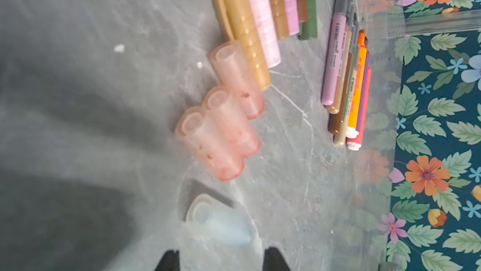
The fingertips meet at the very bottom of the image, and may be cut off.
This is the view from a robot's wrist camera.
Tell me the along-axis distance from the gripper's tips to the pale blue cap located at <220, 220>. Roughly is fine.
4 cm
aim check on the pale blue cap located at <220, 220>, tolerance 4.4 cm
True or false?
true
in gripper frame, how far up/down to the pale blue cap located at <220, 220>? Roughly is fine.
down: 2 cm
